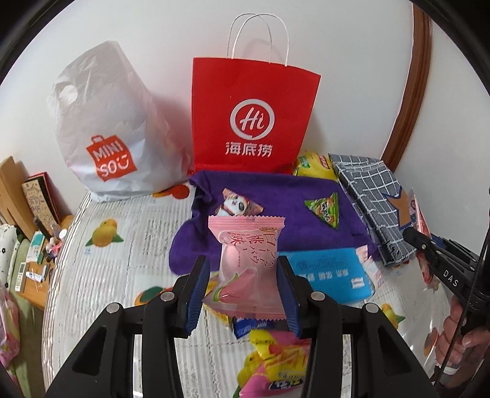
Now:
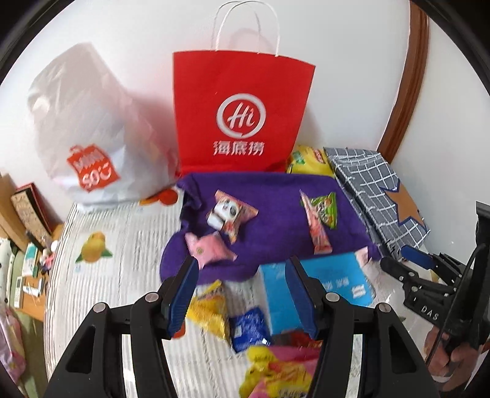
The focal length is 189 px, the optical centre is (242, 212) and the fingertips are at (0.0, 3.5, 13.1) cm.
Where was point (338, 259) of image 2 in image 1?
[339, 253]
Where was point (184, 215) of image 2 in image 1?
[196, 206]
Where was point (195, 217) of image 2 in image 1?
[205, 209]
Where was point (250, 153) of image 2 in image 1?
[259, 155]
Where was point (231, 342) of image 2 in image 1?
[233, 327]
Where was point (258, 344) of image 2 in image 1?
[259, 327]
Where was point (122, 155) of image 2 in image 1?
[141, 147]
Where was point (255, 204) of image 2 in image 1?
[262, 202]
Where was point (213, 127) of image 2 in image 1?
[226, 128]
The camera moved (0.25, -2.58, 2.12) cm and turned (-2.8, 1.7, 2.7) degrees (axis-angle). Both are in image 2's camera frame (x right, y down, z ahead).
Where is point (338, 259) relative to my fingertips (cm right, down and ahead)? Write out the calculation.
Match in image 1: (339, 253)
Lens distortion: too large to triangulate
Depth by eye ≈ 23.1 cm
Right of the camera ≈ 13.3 cm
Down from the camera ≈ 6.5 cm
Offset = (right, down, depth) - fingertips = (13.3, 6.5, 23.1) - (0.0, 3.5, 13.1) = (13.3, 3.0, 10.0) cm
Between the fingers? no
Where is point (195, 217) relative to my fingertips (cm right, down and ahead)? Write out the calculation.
Match in image 1: (205, 209)
Lens distortion: small
Without the rotation = (205, 209) rotated by (2.8, -1.7, -2.7) degrees = (199, 202)
Disparity in y = 202 - 217 = -15 px
Pixels from centre = 202 - 212 = -10 px
Depth = (focal length · move down - pixels from centre · move ahead) / disparity = (189 · (-2.58) - (-10) · 2.12) / (-15) = (-487.62 - (-21.2)) / (-15) = -466.42 / (-15) = 31.1 cm
Right of the camera ≈ -7.9 cm
Down from the camera ≈ 0.8 cm
Offset = (right, down, depth) - fingertips = (-7.9, 0.8, 31.1) - (0.0, 3.5, 13.1) = (-7.9, -2.7, 18.0) cm
Between the fingers? no
